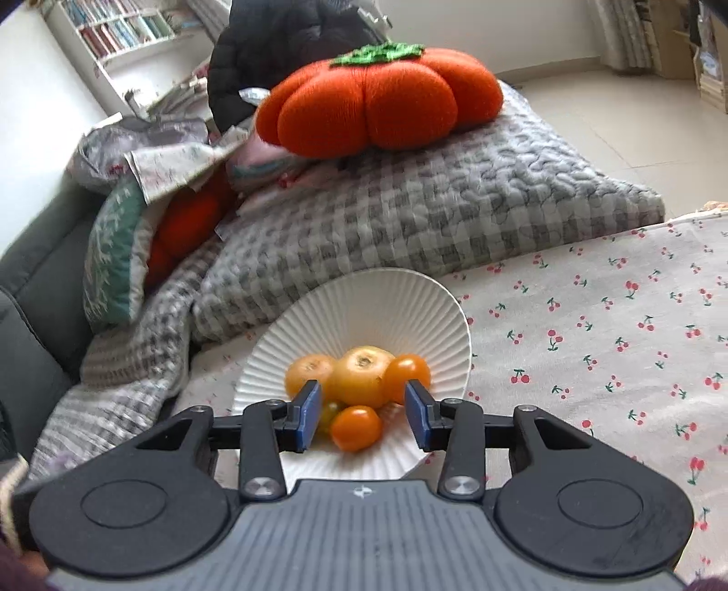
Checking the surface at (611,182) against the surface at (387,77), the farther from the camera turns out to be the surface at (387,77).
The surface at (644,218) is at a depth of 0.235 m.
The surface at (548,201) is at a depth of 0.265 m.
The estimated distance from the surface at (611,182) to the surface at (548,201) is 0.080 m.
